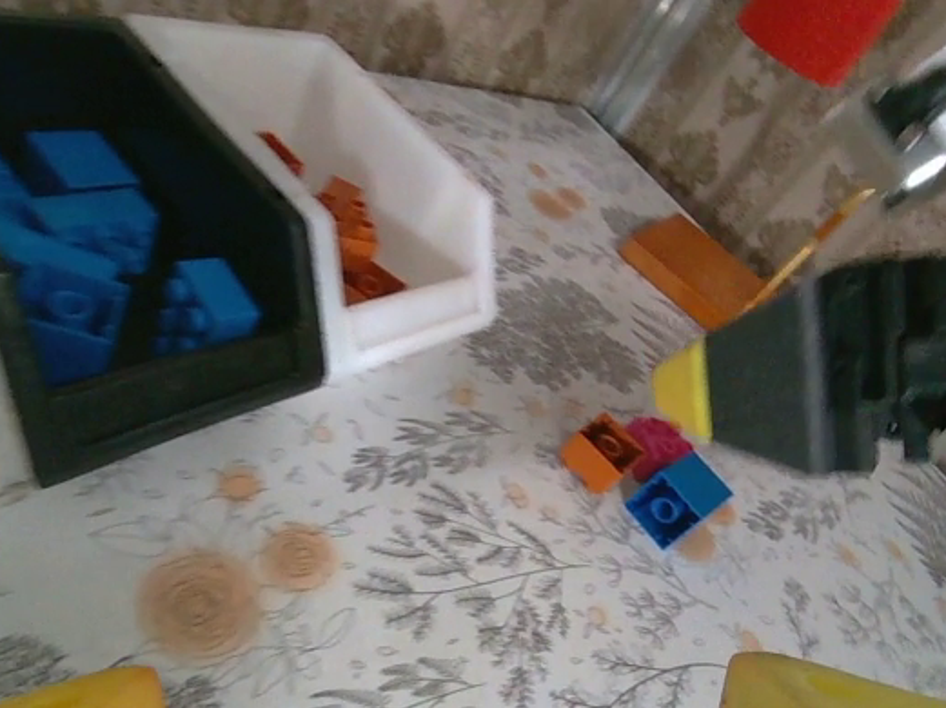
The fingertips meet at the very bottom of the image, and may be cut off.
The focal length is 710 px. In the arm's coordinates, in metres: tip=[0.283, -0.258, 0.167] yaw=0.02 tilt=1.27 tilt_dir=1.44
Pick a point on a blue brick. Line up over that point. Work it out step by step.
Blue brick: pixel (687, 491)
Going straight down, the gripper lands: below the picture
Offset right in the picture: about 0.193 m
Offset up in the picture: about 0.190 m
Picture right, in the arm's axes = (cos(yaw), sin(yaw)) = (cos(0.02), sin(0.02)) = (1.000, 0.020)
Picture up, in the arm's axes = (-sin(yaw), cos(yaw)) = (-0.020, 1.000)
Move = offset right * picture right + offset up * picture up = 0.193 * (1.000, 0.020) + 0.190 * (-0.020, 1.000) = (0.189, 0.194) m
Goal = tip + move = (0.283, -0.258) + (0.189, 0.194) = (0.472, -0.064) m
Length of the move = sqrt(0.189^2 + 0.194^2) = 0.271 m
Lined up before moving (within 0.02 m)? 0.271 >= 0.02, so no
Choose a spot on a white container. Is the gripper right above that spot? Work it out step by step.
White container: pixel (287, 82)
Going straight down, the gripper lands: below the picture
Offset right in the picture: about -0.052 m
Offset up in the picture: about 0.367 m
Picture right, in the arm's axes = (cos(yaw), sin(yaw)) = (cos(0.02), sin(0.02)) = (1.000, 0.020)
Picture up, in the arm's axes = (-sin(yaw), cos(yaw)) = (-0.020, 1.000)
Move = offset right * picture right + offset up * picture up = -0.052 * (1.000, 0.020) + 0.367 * (-0.020, 1.000) = (-0.059, 0.366) m
Goal = tip + move = (0.283, -0.258) + (-0.059, 0.366) = (0.224, 0.108) m
Length of the move = sqrt((-0.059)^2 + 0.366^2) = 0.371 m
Lined up (within 0.02 m)? 0.371 >= 0.02, so no
